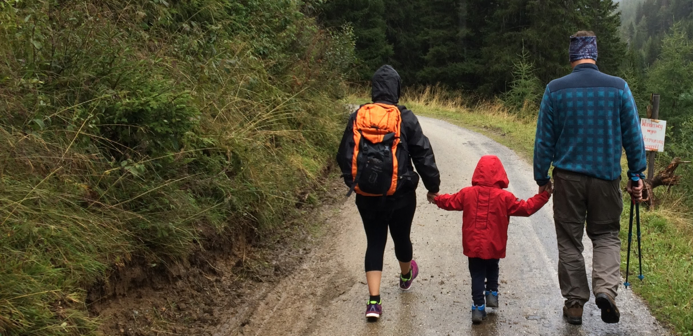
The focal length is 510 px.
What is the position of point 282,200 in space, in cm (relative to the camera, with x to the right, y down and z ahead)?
(-80, 41, 647)

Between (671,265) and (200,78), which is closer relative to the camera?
(671,265)

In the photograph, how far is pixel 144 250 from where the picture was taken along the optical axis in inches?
162

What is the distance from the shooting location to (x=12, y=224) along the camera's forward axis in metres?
3.20

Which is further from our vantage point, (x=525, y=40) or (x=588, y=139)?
(x=525, y=40)

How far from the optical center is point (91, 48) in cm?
482

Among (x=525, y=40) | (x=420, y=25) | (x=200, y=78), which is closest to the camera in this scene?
(x=200, y=78)

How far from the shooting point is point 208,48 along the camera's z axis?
23.6ft

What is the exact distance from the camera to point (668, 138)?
22609 mm

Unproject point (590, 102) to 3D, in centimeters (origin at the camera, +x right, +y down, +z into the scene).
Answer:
(177, -48, 373)

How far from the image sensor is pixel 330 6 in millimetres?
25625

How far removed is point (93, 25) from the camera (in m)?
5.08

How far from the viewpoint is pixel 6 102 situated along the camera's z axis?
12.9ft

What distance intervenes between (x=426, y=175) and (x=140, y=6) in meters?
4.66

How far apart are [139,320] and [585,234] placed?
4843 millimetres

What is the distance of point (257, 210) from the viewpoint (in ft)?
19.1

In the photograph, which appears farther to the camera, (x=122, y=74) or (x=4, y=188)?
(x=122, y=74)

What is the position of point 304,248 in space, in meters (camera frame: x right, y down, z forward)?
(-0.48, 0.92, 5.87)

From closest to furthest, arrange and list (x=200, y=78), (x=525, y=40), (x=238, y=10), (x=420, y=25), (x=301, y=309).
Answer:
(x=301, y=309) < (x=200, y=78) < (x=238, y=10) < (x=525, y=40) < (x=420, y=25)

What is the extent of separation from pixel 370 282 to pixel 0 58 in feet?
11.9

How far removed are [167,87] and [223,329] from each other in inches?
93.2

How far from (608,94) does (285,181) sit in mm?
4239

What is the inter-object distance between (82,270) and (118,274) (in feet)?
1.34
